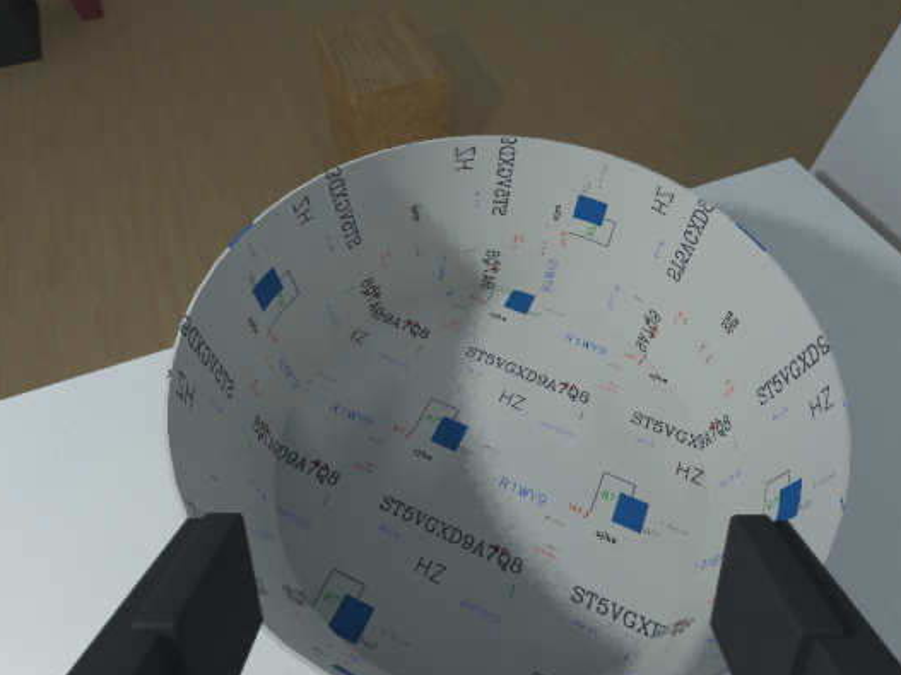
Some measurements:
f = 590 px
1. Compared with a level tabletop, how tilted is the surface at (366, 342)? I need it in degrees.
0
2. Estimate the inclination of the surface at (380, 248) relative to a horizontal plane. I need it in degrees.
83
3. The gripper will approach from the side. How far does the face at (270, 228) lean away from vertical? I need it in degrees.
4
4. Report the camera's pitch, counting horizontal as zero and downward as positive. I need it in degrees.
55
